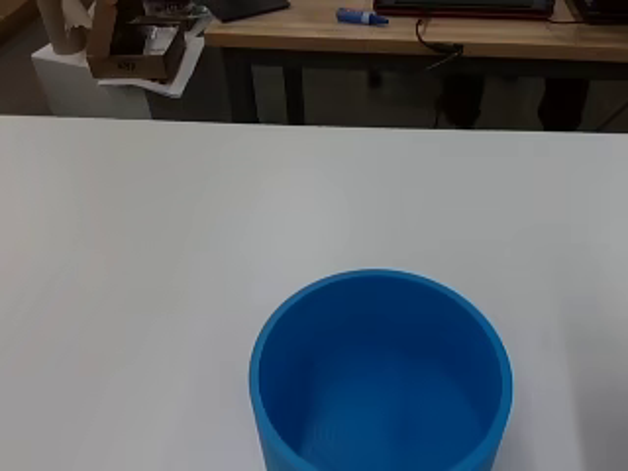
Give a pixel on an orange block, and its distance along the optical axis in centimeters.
not in view
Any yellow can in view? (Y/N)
N
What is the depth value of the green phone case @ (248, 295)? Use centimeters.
not visible
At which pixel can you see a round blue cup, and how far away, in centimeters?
(379, 373), 46.8 centimetres
